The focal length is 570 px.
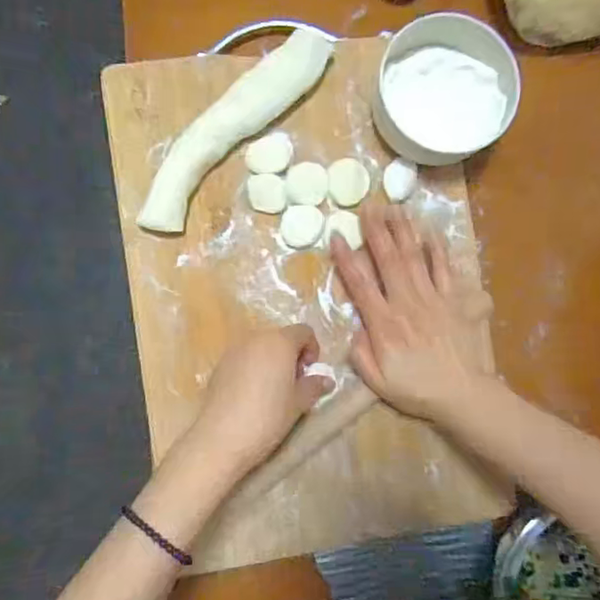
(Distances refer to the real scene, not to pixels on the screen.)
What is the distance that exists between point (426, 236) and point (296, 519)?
10.11 inches

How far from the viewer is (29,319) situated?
41.7 centimetres

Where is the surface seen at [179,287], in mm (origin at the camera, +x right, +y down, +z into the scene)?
(-99, -10, 470)

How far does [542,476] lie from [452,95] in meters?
0.303

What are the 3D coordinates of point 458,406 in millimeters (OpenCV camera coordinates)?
(122, 82, 440)

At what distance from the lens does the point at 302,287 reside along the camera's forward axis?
1.556 ft

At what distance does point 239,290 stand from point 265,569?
0.236 m

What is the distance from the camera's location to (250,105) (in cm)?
46.4

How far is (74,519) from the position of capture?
41.9cm

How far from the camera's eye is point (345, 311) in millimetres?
476

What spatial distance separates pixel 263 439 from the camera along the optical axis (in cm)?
37.4

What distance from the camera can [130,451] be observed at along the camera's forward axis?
452 mm

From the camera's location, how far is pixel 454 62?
48.0 centimetres

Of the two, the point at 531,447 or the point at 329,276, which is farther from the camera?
the point at 329,276

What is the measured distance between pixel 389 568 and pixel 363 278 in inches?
9.53

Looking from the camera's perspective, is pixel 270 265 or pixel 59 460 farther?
pixel 270 265

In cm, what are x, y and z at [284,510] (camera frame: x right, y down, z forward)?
(-1.3, 17.4, 47.1)

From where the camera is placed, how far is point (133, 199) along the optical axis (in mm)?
465

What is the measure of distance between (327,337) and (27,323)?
231 millimetres

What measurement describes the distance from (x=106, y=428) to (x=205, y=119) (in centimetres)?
25.8
